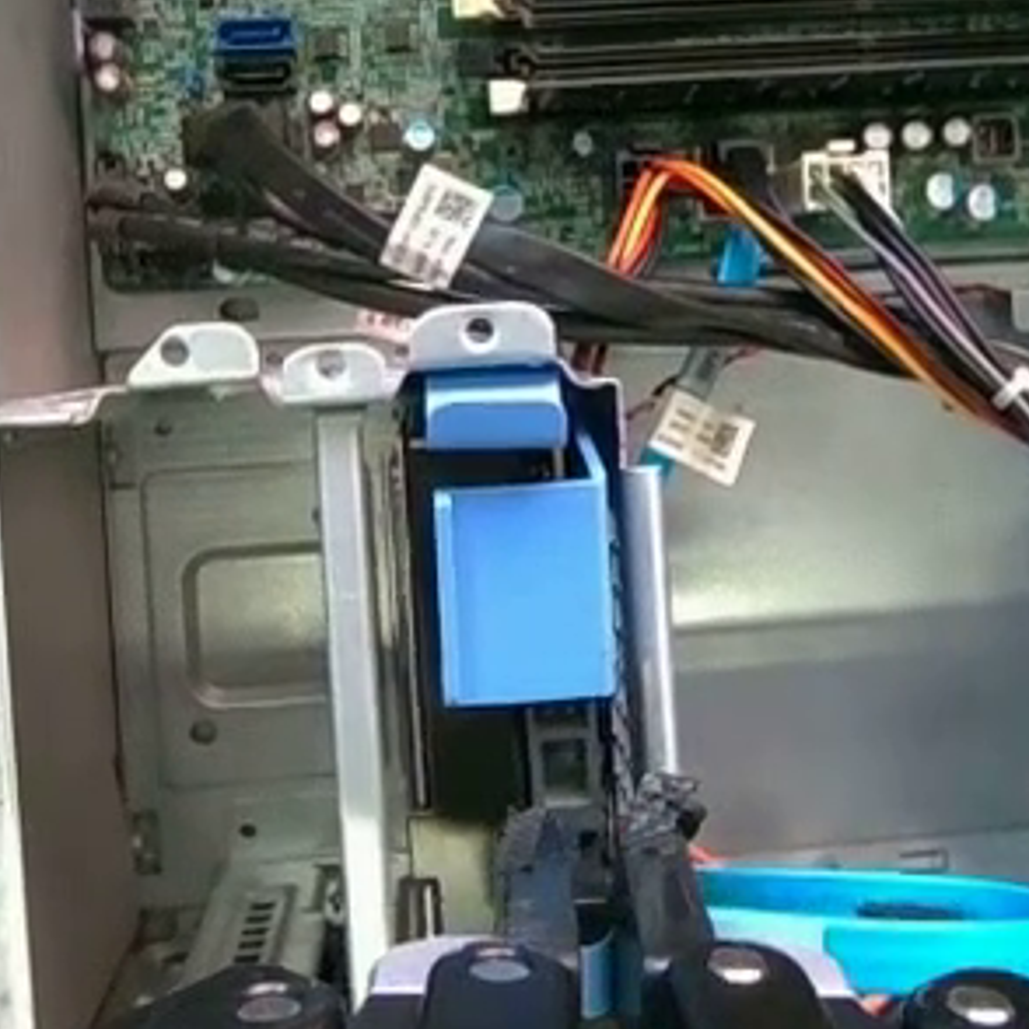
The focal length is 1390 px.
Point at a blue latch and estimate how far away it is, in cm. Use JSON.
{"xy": [526, 586], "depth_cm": 16.6}
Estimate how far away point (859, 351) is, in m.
0.260
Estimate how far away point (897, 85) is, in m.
0.301
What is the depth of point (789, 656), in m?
0.328
